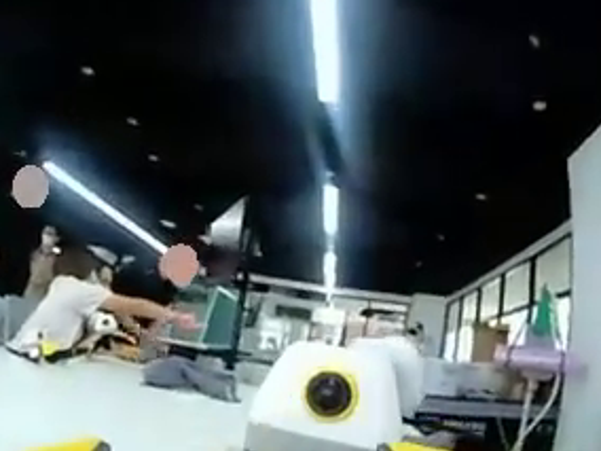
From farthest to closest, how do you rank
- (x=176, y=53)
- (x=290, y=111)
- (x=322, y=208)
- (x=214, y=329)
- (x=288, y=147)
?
(x=322, y=208)
(x=288, y=147)
(x=290, y=111)
(x=176, y=53)
(x=214, y=329)

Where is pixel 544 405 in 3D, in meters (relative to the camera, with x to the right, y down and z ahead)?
(1.738, 1.210, 2.610)

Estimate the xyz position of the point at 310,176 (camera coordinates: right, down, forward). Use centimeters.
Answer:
(9.2, -46.0, 424.0)

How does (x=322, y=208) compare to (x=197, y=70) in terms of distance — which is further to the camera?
(x=322, y=208)

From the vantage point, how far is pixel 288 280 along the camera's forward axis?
19.700 ft

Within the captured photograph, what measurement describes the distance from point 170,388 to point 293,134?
2753mm

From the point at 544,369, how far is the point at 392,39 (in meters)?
2.172

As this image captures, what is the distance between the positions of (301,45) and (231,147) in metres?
1.467

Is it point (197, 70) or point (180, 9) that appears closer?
point (180, 9)

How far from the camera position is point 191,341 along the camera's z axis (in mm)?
1868

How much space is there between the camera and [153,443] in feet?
1.759

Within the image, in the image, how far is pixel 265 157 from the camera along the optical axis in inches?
157.58

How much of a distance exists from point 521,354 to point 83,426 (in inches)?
101.17

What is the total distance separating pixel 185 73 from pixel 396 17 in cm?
151.1

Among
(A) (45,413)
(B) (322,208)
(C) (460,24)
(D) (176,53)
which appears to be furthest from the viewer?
(B) (322,208)

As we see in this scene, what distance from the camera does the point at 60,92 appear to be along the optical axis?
3.193m

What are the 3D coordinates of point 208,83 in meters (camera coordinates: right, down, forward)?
(-0.641, -1.020, 3.052)

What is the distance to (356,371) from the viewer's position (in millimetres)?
203

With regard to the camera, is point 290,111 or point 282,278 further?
point 282,278

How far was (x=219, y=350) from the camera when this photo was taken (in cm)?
192.4

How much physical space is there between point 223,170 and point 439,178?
2060 mm

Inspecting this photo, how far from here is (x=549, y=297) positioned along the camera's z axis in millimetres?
2590

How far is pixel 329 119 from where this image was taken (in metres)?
3.333
